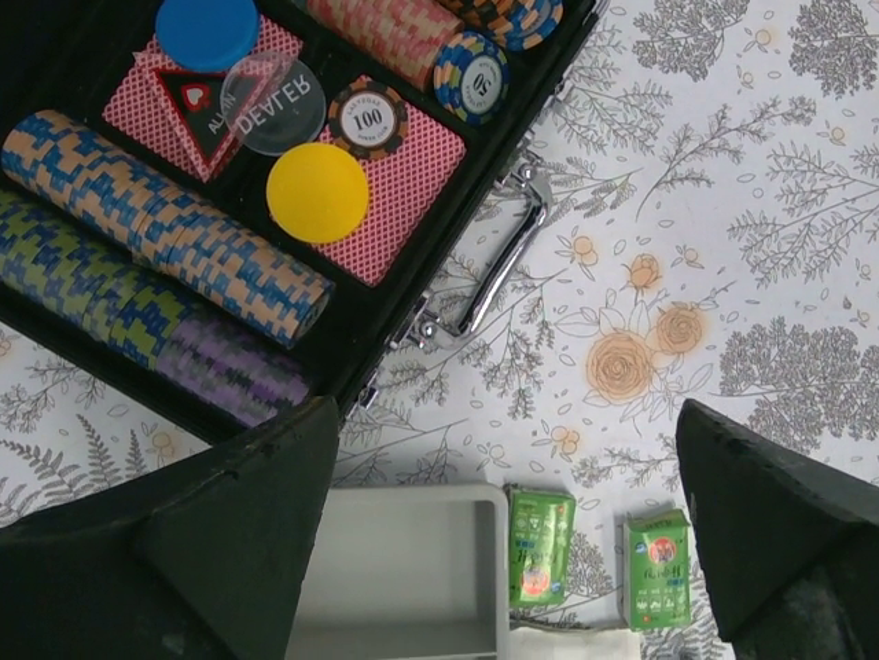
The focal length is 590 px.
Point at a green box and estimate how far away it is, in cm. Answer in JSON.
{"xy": [655, 594], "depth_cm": 32.6}
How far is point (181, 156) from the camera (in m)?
0.30
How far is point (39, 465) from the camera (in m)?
0.31
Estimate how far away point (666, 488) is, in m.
0.34
